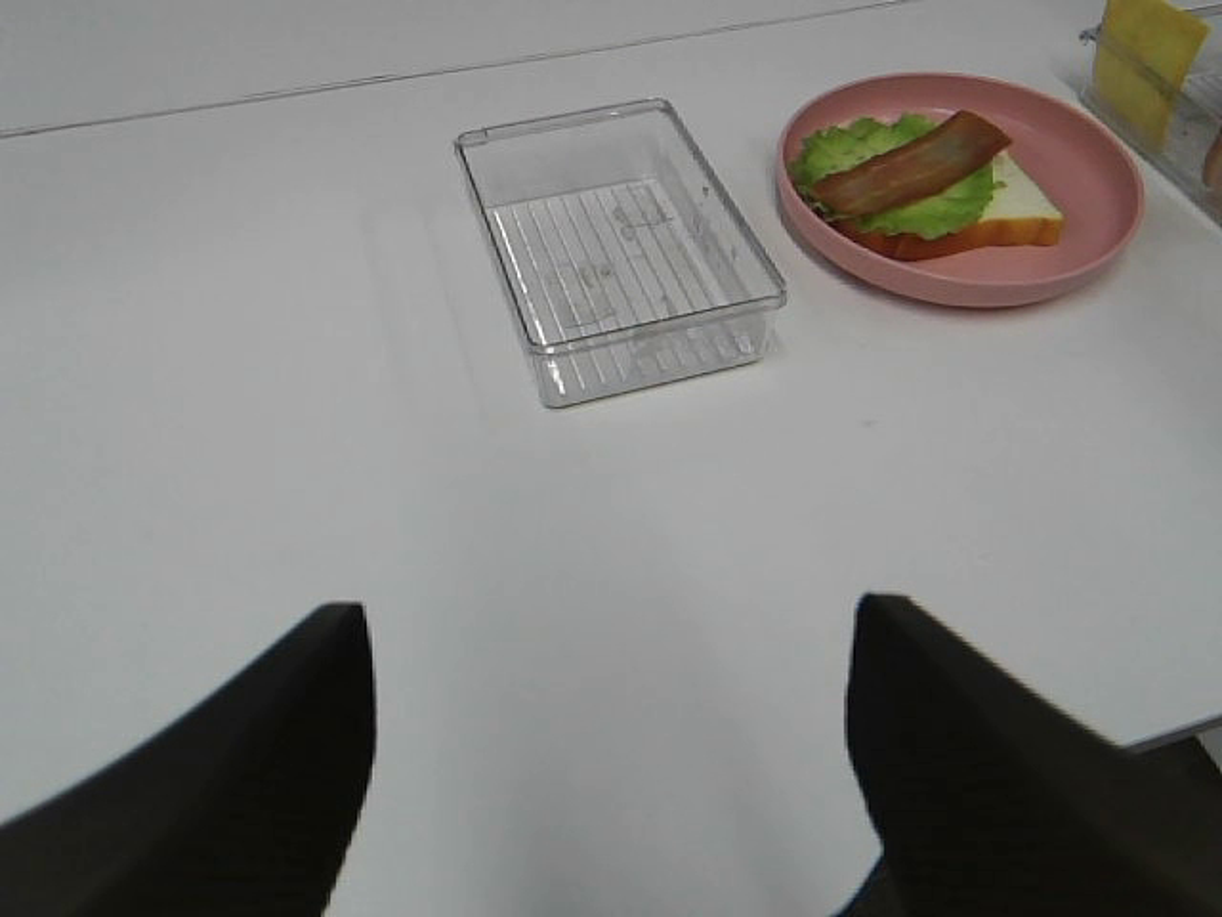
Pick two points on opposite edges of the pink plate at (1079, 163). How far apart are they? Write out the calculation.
Physical span ≈ 20.4 cm
Edges: (778, 160), (1138, 220)
Apparent span = √((1138 - 778)² + (220 - 160)²) = 365 px
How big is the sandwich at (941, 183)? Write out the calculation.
Physical span ≈ 13.6 cm
Edges: (803, 198), (1025, 174)
Apparent span = √((1025 - 803)² + (198 - 174)²) = 223 px
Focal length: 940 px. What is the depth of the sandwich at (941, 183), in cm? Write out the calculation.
Distance from the camera = focal length × physical span / apparent span = 940 × 13.6 / 223 = 57.3 cm
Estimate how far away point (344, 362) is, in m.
0.500
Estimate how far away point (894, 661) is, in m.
0.104
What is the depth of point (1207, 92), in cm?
66.3
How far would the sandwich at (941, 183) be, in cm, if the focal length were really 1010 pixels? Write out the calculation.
Distance from the camera = focal length × physical span / apparent span = 1010 × 13.6 / 223 = 61.6 cm
